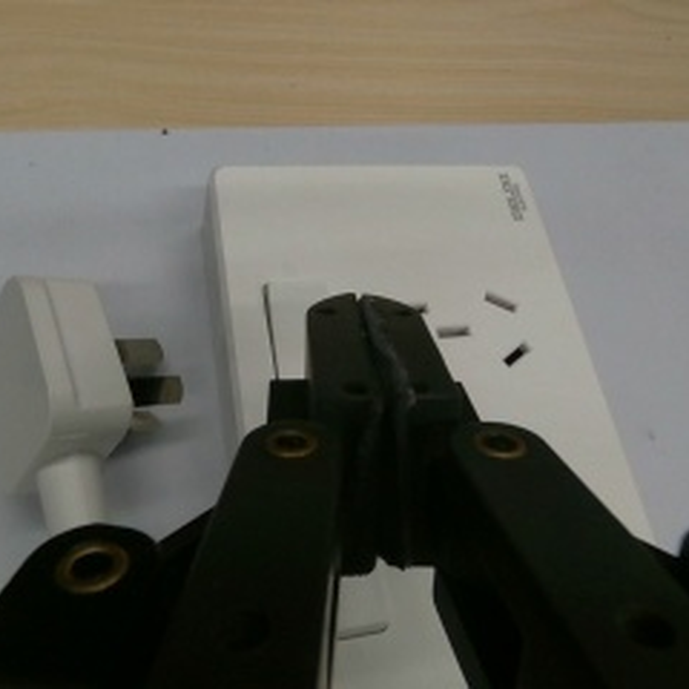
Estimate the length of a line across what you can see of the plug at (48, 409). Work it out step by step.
Physical span: about 3.9 cm
Edges: (1, 486), (105, 321)
Span in the image = sqrt((105 - 1)^2 + (486 - 321)^2) = 195 px
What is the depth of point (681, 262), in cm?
20.0
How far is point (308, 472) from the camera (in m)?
0.068
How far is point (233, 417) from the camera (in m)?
0.130
